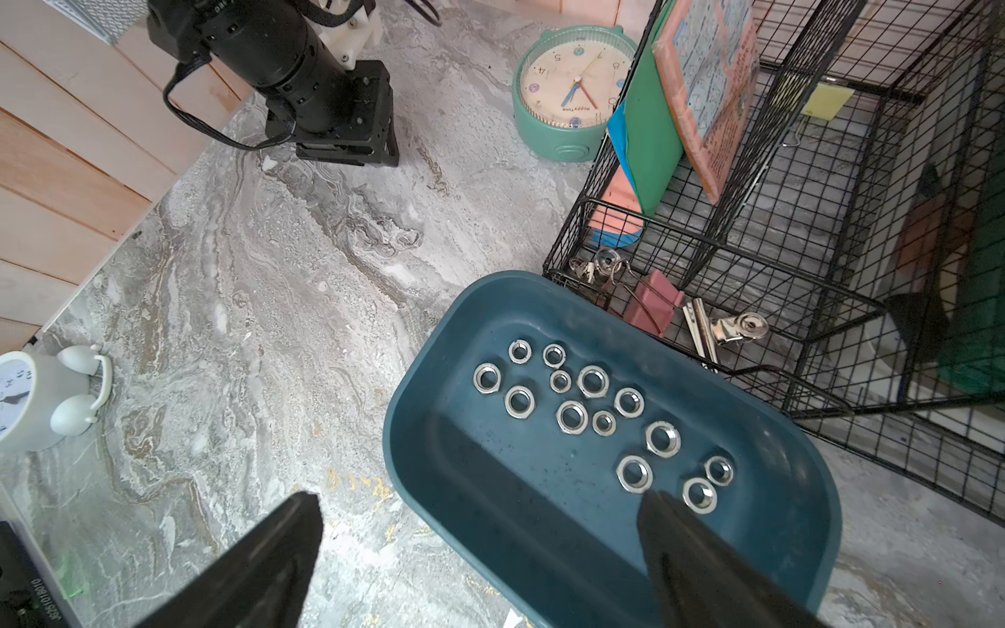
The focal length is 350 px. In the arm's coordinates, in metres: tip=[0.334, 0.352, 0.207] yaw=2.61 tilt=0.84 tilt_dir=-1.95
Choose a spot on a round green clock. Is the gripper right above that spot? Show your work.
Round green clock: pixel (573, 68)
Going straight down, the gripper lands at: (527, 474)
Offset right in the picture ≈ 0.062 m
Offset up in the picture ≈ 0.345 m
Picture right, in the arm's axes = (cos(yaw), sin(yaw)) = (cos(2.61), sin(2.61)) = (-0.862, 0.507)
Picture up, in the arm's axes = (-sin(yaw), cos(yaw)) = (-0.507, -0.862)
Move = offset right · picture right + offset up · picture up = 0.062 · (-0.862, 0.507) + 0.345 · (-0.507, -0.862) = (-0.228, -0.266) m
Goal = tip + move = (0.334, 0.352) + (-0.228, -0.266) = (0.106, 0.086) m
Length of the move = √((-0.228)² + (-0.266)²) = 0.350 m
Lined up (within 0.02 m)? 0.350 ≥ 0.02, so no
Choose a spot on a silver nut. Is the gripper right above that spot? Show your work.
Silver nut: pixel (665, 452)
Going straight down, the gripper lands at: (527, 474)
Offset right in the picture ≈ 0.100 m
Offset up in the picture ≈ 0.015 m
Picture right, in the arm's axes = (cos(yaw), sin(yaw)) = (cos(2.61), sin(2.61)) = (-0.862, 0.507)
Picture up, in the arm's axes = (-sin(yaw), cos(yaw)) = (-0.507, -0.862)
Move = offset right · picture right + offset up · picture up = 0.100 · (-0.862, 0.507) + 0.015 · (-0.507, -0.862) = (-0.094, 0.038) m
Goal = tip + move = (0.334, 0.352) + (-0.094, 0.038) = (0.240, 0.390) m
Length of the move = √((-0.094)² + 0.038²) = 0.101 m
Lined up (within 0.02 m)? 0.101 ≥ 0.02, so no
